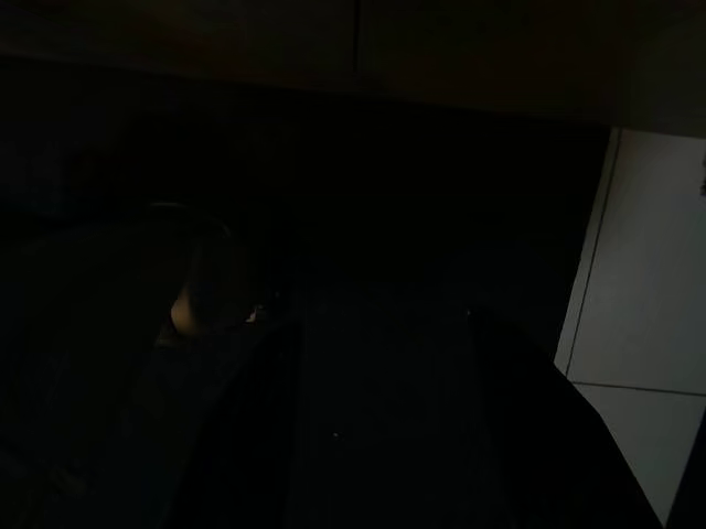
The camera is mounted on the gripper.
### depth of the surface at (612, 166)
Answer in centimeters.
Approximately 63.0cm.

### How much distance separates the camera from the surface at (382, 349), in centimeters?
Approximately 65.2cm.

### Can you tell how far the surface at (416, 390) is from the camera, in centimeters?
Approximately 67.8cm.

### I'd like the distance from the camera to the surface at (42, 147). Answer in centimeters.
Approximately 59.6cm.

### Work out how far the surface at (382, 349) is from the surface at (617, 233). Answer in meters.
Approximately 0.383m.

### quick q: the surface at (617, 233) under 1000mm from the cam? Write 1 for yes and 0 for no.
1

